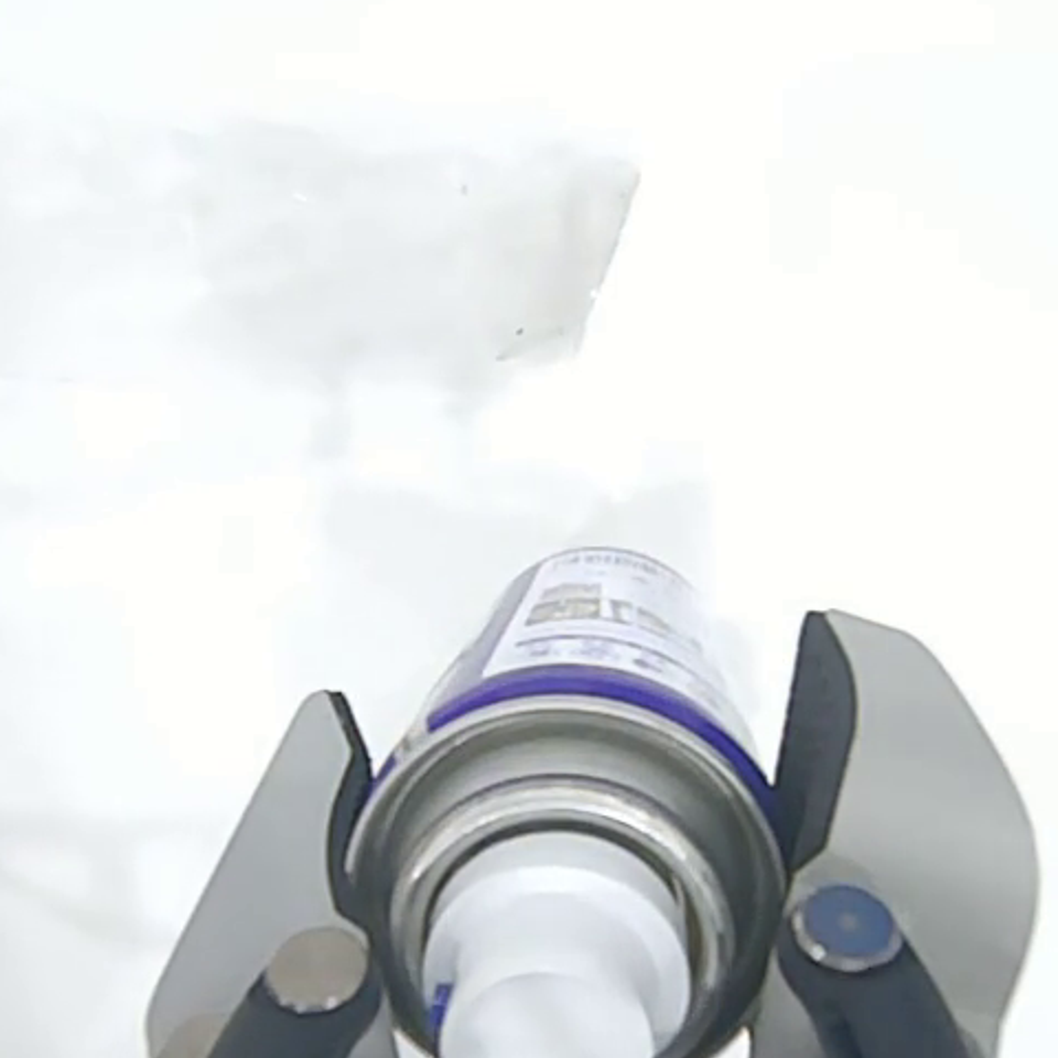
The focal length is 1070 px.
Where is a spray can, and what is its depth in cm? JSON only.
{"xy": [567, 873], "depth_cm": 8.8}
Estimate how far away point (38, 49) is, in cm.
19.4
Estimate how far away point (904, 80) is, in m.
0.20
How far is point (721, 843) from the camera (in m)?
0.10
